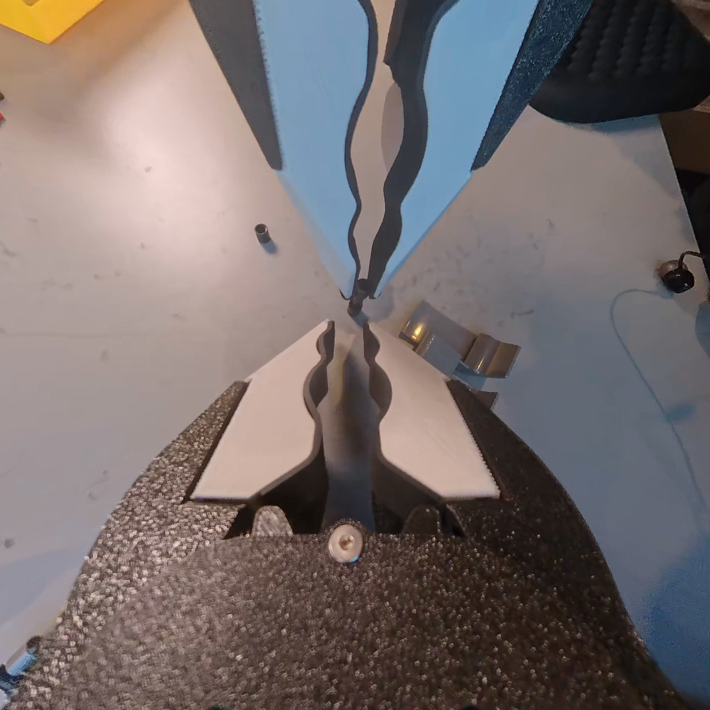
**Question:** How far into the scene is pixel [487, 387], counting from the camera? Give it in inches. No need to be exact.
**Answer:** roughly 6 in

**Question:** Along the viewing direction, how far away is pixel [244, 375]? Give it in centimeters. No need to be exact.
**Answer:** roughly 15 cm

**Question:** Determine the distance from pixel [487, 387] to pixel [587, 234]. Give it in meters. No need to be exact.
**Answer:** roughly 0.13 m

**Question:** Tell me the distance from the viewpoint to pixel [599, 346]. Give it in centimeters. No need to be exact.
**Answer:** roughly 17 cm

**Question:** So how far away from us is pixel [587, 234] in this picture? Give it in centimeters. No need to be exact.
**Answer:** roughly 20 cm

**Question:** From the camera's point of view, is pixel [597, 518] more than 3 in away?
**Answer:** yes

